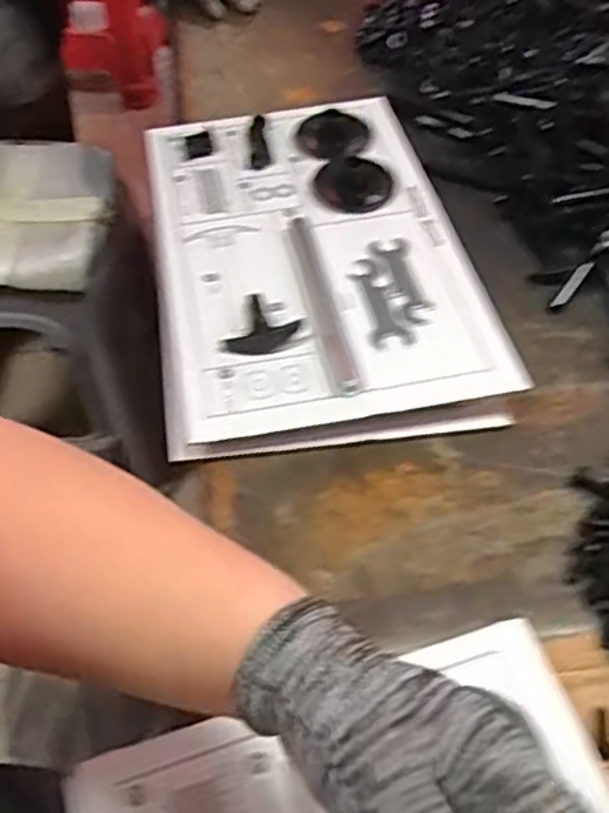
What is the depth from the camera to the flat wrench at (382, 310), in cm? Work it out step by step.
Edge pixels: (374, 257), (399, 343)
Physical size across the line of sight ≈ 6.5 cm
Size in the image = √((399 - 374)² + (343 - 257)²) = 90 px
Focal length ≈ 800 px
Depth = focal length · physical size / size in the image = 800 · 6.5 / 90 = 57.8 cm
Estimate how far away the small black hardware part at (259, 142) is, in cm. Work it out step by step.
Edge pixels: (257, 114), (262, 170)
Physical size across the line of sight ≈ 4.9 cm
Size in the image = √((262 - 257)² + (170 - 114)²) = 56 px
Depth = focal length · physical size / size in the image = 800 · 4.9 / 56 = 70.0 cm
